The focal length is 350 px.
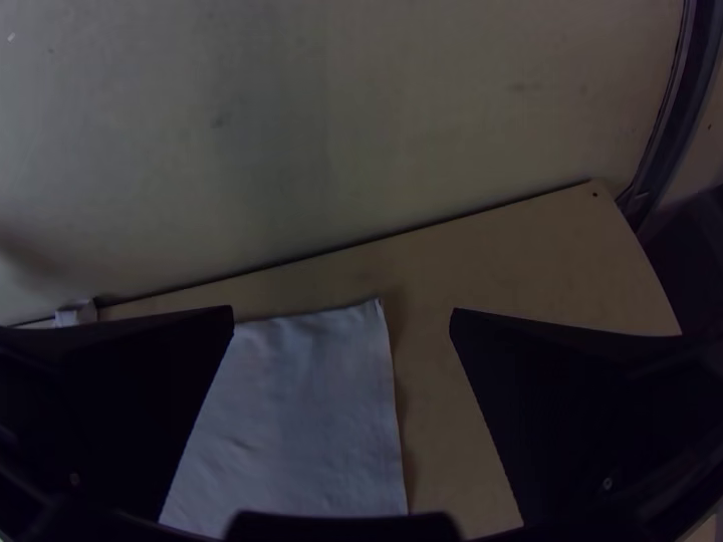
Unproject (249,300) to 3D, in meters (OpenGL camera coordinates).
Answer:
(-0.125, -0.035, -0.374)

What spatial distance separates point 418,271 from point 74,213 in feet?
1.275

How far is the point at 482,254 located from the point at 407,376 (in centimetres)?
14.4

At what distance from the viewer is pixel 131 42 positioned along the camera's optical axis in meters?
0.162

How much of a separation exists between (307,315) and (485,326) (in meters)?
0.277

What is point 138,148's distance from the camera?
0.241 meters

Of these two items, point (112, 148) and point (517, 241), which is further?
point (517, 241)

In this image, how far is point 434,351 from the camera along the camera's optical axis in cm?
30.7

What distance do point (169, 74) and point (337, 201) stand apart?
200mm

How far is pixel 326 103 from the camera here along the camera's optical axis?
0.243 meters

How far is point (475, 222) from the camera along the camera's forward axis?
1.178 feet

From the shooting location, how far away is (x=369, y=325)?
0.325 m

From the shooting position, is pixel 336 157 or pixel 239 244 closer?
pixel 336 157

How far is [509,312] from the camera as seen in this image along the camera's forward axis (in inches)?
12.02

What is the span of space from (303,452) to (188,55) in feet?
1.108

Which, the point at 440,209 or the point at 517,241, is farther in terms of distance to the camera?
the point at 440,209

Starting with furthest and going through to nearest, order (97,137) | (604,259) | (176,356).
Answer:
(604,259) → (97,137) → (176,356)

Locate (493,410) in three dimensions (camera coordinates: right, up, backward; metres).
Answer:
(0.035, -0.038, -0.083)

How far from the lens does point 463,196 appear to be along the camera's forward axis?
0.355 meters

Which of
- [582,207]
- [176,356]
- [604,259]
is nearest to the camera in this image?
[176,356]

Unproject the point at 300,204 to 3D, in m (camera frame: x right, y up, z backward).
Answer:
(-0.060, 0.066, -0.335)

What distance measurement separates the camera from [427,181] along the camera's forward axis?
1.082 ft

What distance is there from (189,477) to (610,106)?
58.2 centimetres
